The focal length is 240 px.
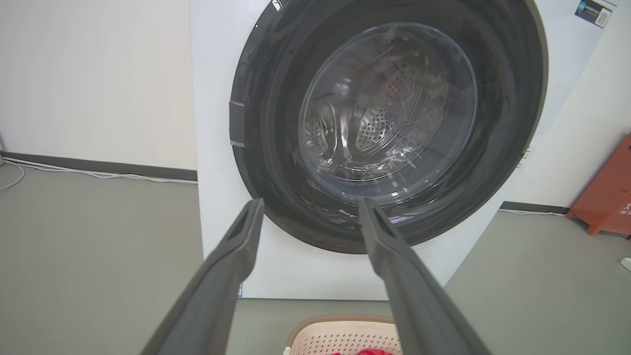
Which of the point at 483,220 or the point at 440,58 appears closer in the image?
the point at 440,58

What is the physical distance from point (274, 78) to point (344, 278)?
0.447m

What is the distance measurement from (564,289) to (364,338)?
74.1cm

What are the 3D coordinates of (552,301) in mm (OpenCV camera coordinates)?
(705, 384, 665)

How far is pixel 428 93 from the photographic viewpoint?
382mm

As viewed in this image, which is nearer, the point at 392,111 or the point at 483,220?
the point at 392,111

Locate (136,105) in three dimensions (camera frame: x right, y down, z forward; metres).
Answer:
(-0.677, -0.252, 0.892)

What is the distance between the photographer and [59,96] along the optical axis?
0.820m

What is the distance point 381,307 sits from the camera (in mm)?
592

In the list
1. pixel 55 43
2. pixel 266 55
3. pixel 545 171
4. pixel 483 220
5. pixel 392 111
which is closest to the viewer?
pixel 266 55

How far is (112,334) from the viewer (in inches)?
18.15

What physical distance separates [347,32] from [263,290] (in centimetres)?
51.8

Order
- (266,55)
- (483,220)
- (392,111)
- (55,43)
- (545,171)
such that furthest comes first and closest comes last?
1. (545,171)
2. (55,43)
3. (483,220)
4. (392,111)
5. (266,55)

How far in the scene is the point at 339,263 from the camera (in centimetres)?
50.4

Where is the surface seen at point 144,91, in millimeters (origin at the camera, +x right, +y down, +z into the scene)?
(-628, -296, 866)

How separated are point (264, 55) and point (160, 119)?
0.851 meters

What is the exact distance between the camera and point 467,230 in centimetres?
50.3

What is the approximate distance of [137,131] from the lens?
0.946m

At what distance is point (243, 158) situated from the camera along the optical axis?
0.337 meters

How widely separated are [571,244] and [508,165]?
89.8cm

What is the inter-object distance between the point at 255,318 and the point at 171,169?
0.763 metres

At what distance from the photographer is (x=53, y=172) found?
35.15 inches
